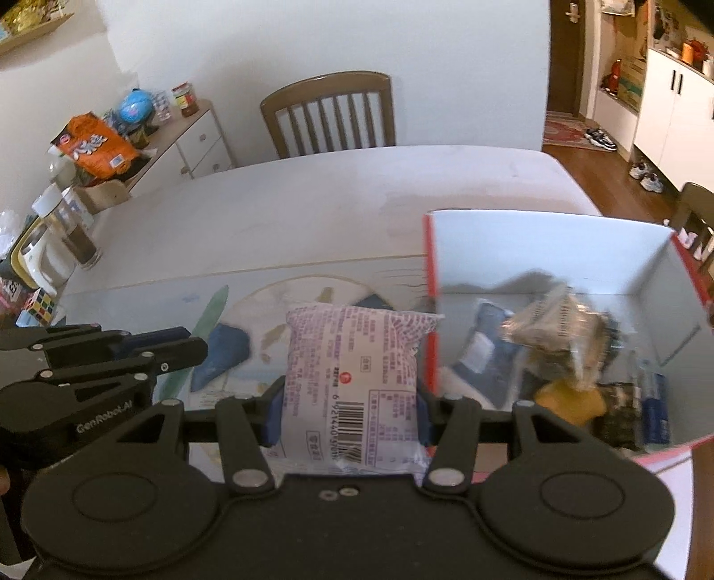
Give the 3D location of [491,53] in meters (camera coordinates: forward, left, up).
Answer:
(0.830, -0.491, 0.873)

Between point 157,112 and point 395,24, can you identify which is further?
point 157,112

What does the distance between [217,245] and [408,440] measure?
457 millimetres

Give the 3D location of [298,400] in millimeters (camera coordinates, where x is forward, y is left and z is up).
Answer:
(116, 19, -35)

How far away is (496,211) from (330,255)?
8.74 inches

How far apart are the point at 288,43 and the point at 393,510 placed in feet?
4.147

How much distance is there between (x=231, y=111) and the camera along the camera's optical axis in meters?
1.088

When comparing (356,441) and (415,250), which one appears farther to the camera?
(415,250)

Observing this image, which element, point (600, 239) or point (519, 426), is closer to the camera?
point (519, 426)

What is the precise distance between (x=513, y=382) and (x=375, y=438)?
0.582 feet

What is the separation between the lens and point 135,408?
0.116 metres

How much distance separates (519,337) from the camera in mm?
251

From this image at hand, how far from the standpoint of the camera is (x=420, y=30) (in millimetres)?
805

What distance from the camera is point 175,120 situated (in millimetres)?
1035

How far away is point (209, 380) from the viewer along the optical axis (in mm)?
338

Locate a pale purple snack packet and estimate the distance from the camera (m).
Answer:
(353, 379), 0.116 m

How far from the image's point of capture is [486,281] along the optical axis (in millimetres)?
325

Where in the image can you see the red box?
[429, 286]

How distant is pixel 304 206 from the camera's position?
0.499 m

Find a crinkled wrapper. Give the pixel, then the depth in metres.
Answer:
(549, 321), 0.237 metres
